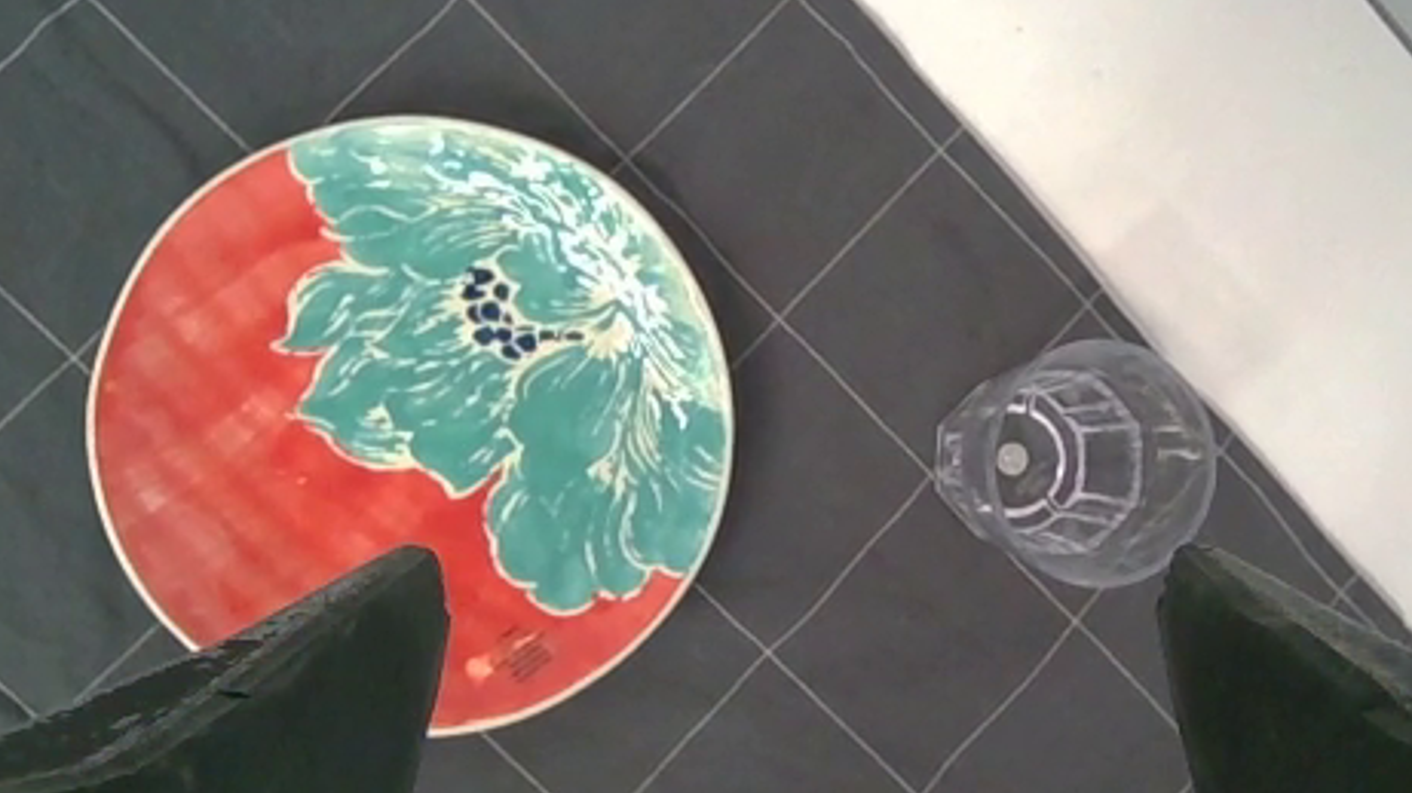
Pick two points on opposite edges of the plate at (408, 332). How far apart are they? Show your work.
True size ≈ 21.8 cm
Edges: (116, 303), (718, 521)
Size in pixels = √((718 - 116)² + (521 - 303)²) = 640 px
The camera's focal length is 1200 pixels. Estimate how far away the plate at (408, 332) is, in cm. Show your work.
Distance from the camera = focal length · true size / size in pixels = 1200 · 21.8 / 640 = 40.9 cm
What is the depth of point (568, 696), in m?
0.428
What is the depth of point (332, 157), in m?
0.418
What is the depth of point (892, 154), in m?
0.483
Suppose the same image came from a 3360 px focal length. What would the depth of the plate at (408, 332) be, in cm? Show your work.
Distance from the camera = focal length · true size / size in pixels = 3360 · 21.8 / 640 = 114.5 cm
